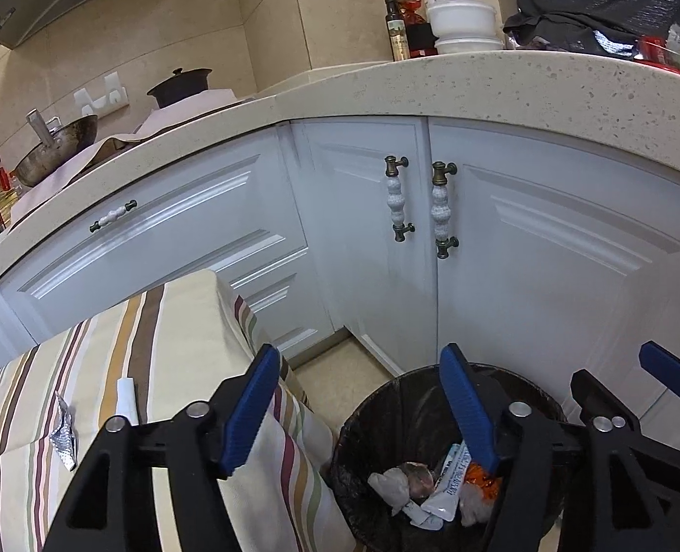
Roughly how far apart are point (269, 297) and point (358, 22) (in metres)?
0.780

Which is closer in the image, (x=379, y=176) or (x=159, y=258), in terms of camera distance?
(x=379, y=176)

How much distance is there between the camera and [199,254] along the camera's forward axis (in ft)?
2.028

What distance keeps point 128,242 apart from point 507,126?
2.166ft

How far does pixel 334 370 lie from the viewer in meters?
0.929

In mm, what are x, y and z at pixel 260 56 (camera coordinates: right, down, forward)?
(-288, -752, 824)

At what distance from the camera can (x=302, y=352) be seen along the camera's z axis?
91.3 cm

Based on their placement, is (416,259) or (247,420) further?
(416,259)

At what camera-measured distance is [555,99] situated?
14.0 cm

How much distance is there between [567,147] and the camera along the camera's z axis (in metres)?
0.171

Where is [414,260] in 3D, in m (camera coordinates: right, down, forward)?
(0.110, -0.022, 0.440)

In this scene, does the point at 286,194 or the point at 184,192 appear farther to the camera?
the point at 286,194

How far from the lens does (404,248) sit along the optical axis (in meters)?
0.449

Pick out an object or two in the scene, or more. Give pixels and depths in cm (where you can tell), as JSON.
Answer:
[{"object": "dark round trash bin", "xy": [359, 428], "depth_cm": 33.8}, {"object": "speckled countertop", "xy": [507, 87], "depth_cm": 16.8}, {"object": "crumpled foil wrapper", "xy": [63, 434]}, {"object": "white printed wrapper", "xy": [450, 478], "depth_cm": 28.9}, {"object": "white tube", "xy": [127, 400], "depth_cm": 18.1}, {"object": "striped tablecloth", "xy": [177, 349], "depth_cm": 23.8}]

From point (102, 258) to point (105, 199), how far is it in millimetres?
125

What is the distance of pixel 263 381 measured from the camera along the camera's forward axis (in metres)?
0.106

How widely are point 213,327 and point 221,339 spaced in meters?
0.022

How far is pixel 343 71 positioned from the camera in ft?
2.140
